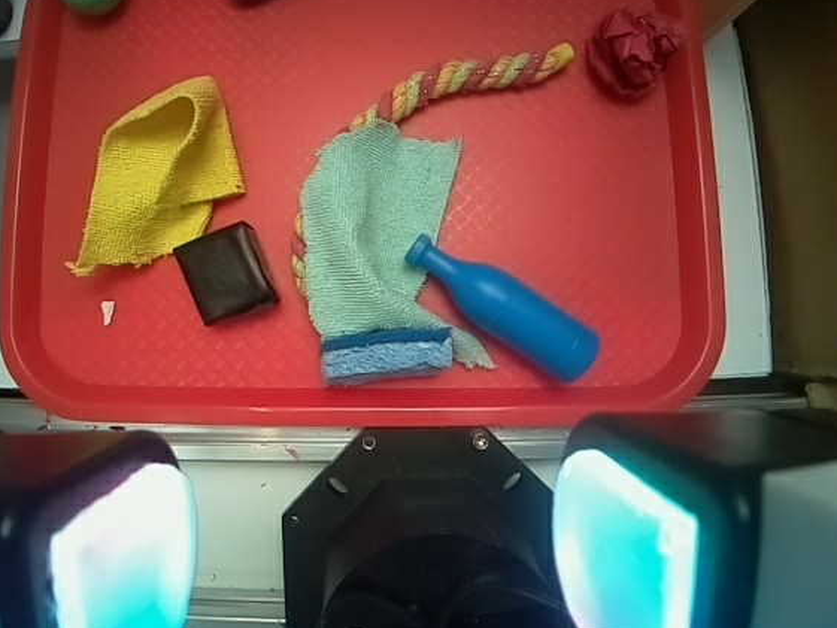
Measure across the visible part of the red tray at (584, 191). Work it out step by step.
Physical size: about 44.3 cm
Opposite edges: (8, 172), (713, 172)
Size in the image = 713 - 8 = 705 px
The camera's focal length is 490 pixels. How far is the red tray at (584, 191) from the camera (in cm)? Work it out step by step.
Distance from the camera = focal length * physical size / size in the image = 490 * 44.3 / 705 = 30.8 cm
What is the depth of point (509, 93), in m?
0.31
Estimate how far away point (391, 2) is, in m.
0.32
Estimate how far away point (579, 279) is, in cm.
30.2
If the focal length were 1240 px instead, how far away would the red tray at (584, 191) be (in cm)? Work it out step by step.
Distance from the camera = focal length * physical size / size in the image = 1240 * 44.3 / 705 = 77.9 cm
